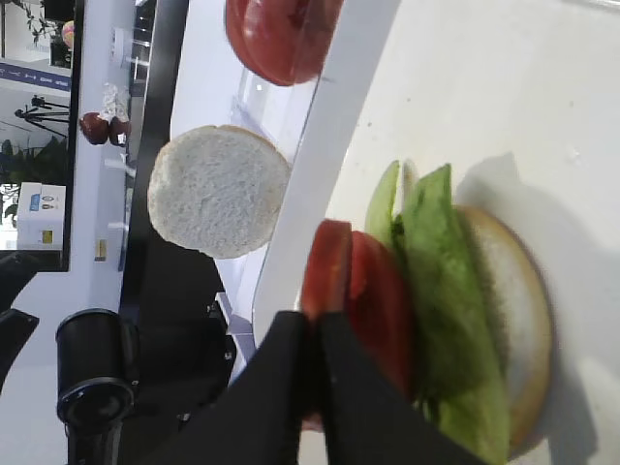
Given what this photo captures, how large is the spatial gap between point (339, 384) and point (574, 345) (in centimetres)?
8.8

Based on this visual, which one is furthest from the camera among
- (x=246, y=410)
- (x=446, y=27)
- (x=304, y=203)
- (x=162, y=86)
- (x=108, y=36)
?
(x=108, y=36)

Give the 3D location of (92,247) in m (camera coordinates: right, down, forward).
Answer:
(-0.809, 0.109, 1.751)

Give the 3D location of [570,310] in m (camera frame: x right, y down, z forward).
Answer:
(0.074, 0.027, 0.138)

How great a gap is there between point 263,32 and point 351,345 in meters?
0.191

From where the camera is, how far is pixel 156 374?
0.455 metres

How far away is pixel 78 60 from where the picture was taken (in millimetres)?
1446

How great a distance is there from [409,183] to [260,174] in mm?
111

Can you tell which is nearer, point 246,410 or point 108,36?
point 246,410

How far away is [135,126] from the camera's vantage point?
893 mm

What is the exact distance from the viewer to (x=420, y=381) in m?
0.151

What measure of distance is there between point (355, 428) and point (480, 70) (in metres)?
0.145

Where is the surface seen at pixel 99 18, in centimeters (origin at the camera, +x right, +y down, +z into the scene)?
(-62.1, -57.9, 138.8)

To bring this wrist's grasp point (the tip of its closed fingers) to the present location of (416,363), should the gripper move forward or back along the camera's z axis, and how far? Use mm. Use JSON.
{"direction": "forward", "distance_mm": 32}

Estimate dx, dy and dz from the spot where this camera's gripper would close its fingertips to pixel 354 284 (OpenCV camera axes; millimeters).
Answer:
(14, -11, 39)

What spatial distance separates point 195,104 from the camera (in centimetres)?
58.0

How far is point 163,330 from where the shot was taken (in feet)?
1.569

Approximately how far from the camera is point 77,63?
1.458 metres

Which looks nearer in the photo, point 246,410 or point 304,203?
point 246,410

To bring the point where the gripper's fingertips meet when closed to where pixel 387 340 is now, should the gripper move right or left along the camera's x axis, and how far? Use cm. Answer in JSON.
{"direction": "right", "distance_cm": 2.3}

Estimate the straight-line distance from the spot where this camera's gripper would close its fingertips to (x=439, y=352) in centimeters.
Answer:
4.6

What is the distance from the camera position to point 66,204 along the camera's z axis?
1683 mm

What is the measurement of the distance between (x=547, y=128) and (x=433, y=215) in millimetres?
44

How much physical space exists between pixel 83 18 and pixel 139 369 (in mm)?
1292

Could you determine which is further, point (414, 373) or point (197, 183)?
point (197, 183)

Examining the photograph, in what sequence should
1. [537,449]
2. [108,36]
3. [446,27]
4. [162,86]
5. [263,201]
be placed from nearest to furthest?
[537,449]
[446,27]
[263,201]
[162,86]
[108,36]

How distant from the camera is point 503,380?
0.134 metres
